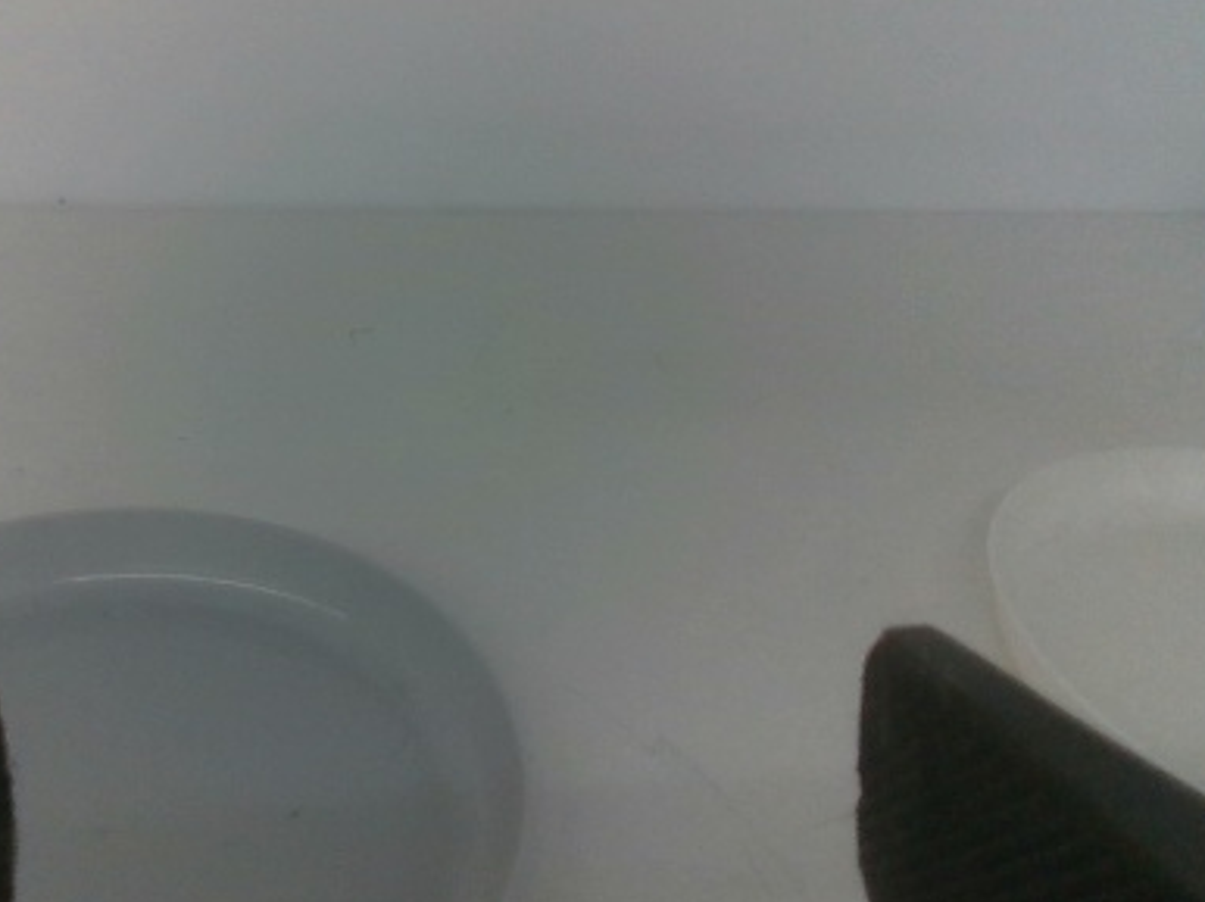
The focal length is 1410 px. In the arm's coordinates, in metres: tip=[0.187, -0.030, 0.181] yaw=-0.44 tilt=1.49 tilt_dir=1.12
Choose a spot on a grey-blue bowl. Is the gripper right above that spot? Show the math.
Grey-blue bowl: pixel (107, 681)
Spot straight below the gripper: below the image
Gap right in the image ≈ -0.064 m
Gap up in the image ≈ 0.190 m
Image right, in the arm's axes = (cos(yaw), sin(yaw)) = (cos(-0.44), sin(-0.44)) = (0.905, -0.426)
Image up, in the arm's axes = (-sin(yaw), cos(yaw)) = (0.426, 0.905)
Move = gap right × image right + gap up × image up = -0.064 × (0.905, -0.426) + 0.190 × (0.426, 0.905) = (0.023, 0.199) m
Target = tip + move = (0.187, -0.030) + (0.023, 0.199) = (0.210, 0.169) m
Length of the move = √(0.023² + 0.199²) = 0.200 m
Lined up (within 0.02 m)? 0.200 ≥ 0.02, so no
